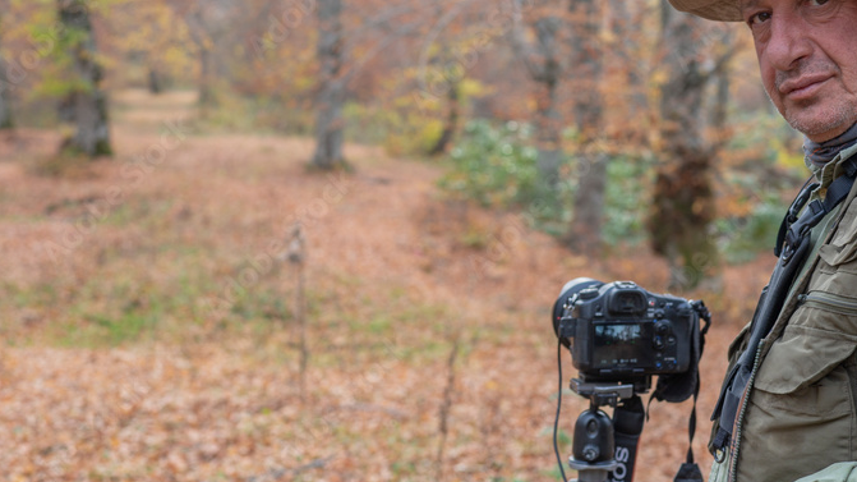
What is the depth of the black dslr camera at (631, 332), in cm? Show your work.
Endpoints: (552, 319), (701, 352)
Real size ≈ 32.7 cm
Apparent size = √((701 − 552)² + (352 − 319)²) = 153 px
Focal length ≈ 850 px
Distance = focal length × real size / apparent size = 850 × 32.7 / 153 = 181.7 cm
